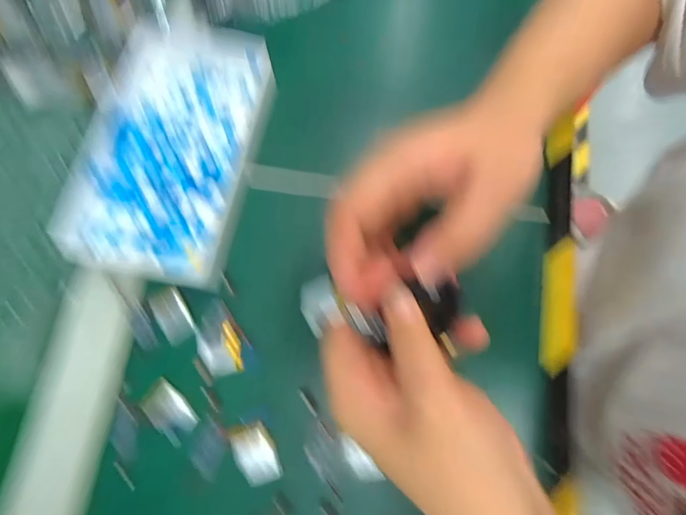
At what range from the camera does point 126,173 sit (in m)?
0.258

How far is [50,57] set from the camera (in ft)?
0.983

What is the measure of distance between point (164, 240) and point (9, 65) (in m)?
0.218

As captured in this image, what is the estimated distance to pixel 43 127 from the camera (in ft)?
0.939

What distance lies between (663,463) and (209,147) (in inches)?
13.15

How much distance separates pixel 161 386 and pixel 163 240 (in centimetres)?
9.8

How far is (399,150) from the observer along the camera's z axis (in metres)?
0.159

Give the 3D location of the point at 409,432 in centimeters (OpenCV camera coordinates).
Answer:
(2.8, 7.3, 14.6)

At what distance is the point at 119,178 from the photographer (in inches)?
10.18

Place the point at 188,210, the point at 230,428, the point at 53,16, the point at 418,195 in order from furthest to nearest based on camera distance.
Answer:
1. the point at 53,16
2. the point at 188,210
3. the point at 230,428
4. the point at 418,195

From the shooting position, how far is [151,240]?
0.248 m

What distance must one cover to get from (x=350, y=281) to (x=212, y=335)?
11.9 centimetres

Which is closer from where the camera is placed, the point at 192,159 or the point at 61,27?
the point at 192,159

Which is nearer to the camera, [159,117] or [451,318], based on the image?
[451,318]

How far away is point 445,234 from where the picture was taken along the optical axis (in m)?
0.160

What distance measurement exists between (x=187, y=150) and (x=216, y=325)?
0.136 m

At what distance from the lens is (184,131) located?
0.272 m

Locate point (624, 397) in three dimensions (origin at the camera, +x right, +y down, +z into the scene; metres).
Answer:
(0.166, 0.083, 0.208)

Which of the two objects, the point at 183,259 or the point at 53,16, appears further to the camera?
the point at 53,16

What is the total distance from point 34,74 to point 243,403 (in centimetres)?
32.1

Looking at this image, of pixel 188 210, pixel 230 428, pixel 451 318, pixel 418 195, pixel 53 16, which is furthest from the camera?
pixel 53 16

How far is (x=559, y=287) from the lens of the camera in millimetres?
242

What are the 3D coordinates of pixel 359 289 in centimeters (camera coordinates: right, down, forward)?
(0.8, 1.5, 16.7)
